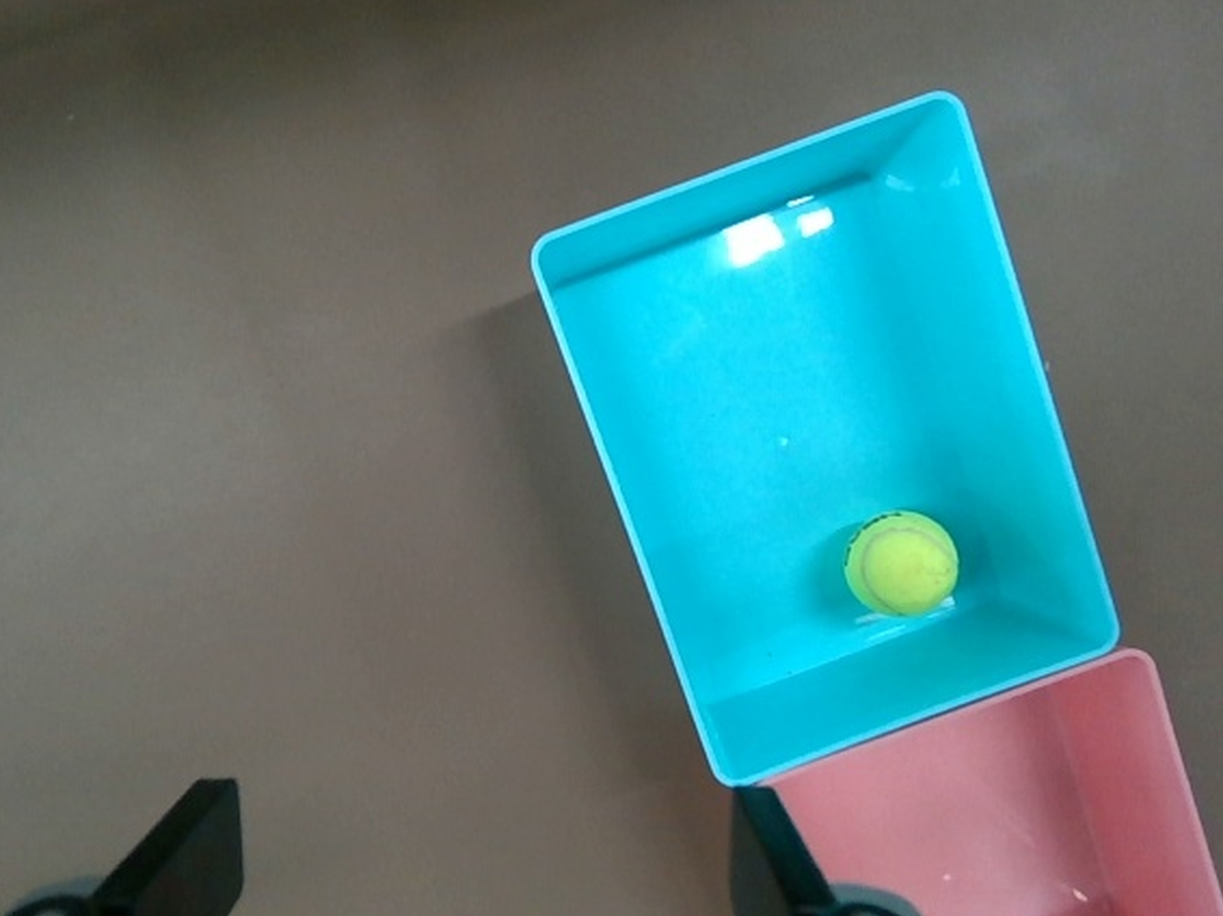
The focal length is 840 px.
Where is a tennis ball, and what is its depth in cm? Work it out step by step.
Pixel: (904, 564)
Edge pixels: (903, 510), (903, 616)
Apparent span = 616 − 510 = 106 px
Physical span ≈ 6.5 cm
Depth = focal length × physical span / apparent span = 840 × 6.5 / 106 = 51.5 cm
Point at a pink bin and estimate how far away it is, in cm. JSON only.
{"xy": [1062, 824], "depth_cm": 57.8}
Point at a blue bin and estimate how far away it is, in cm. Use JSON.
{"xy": [608, 389], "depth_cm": 54.4}
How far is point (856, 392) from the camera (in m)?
0.548
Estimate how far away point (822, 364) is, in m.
0.546
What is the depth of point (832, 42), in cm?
52.6
